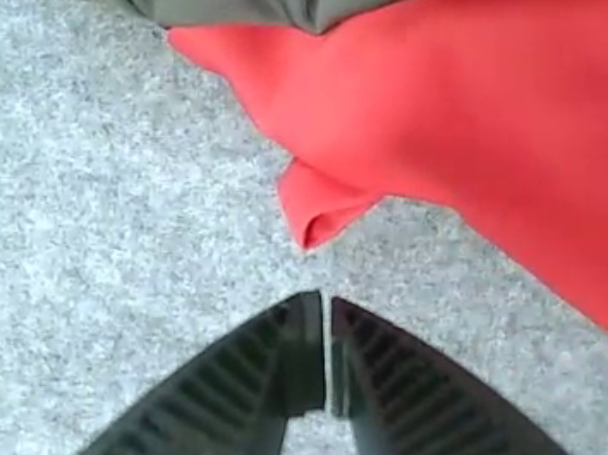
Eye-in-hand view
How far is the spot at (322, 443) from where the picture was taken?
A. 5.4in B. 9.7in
B
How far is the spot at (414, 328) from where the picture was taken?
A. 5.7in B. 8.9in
B
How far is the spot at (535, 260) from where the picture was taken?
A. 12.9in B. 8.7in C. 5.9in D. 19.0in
C
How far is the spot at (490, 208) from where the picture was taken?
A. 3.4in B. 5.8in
B
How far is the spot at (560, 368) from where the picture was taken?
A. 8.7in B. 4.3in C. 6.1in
A
